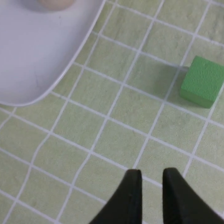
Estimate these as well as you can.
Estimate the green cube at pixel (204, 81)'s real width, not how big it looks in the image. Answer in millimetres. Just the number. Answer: 35
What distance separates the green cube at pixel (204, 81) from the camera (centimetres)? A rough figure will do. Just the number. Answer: 27
